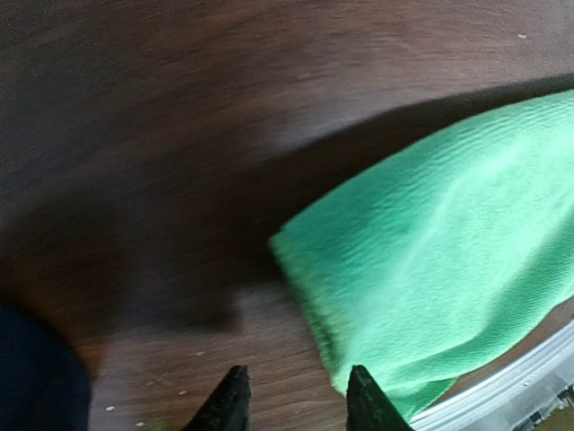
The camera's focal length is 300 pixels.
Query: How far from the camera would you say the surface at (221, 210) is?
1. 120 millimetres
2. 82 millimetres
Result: 2. 82 millimetres
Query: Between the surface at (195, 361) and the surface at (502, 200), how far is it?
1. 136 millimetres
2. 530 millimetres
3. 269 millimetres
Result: 1. 136 millimetres
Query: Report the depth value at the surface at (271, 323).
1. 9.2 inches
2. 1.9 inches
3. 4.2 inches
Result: 3. 4.2 inches
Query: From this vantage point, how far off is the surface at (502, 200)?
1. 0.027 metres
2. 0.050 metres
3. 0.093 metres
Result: 3. 0.093 metres
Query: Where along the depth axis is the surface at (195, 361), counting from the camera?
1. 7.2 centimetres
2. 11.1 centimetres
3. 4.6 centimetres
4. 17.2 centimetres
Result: 2. 11.1 centimetres
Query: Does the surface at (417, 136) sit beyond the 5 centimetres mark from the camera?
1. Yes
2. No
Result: 1. Yes
